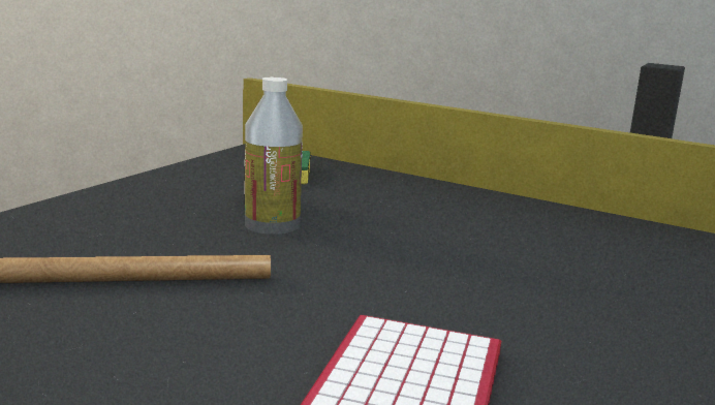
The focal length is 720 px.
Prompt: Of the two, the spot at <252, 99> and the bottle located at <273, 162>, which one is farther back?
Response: spot at <252, 99>

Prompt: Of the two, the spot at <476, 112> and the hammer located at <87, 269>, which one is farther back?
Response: spot at <476, 112>

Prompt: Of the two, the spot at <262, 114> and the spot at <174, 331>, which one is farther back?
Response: spot at <262, 114>

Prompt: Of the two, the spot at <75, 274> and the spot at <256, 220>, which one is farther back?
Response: spot at <256, 220>

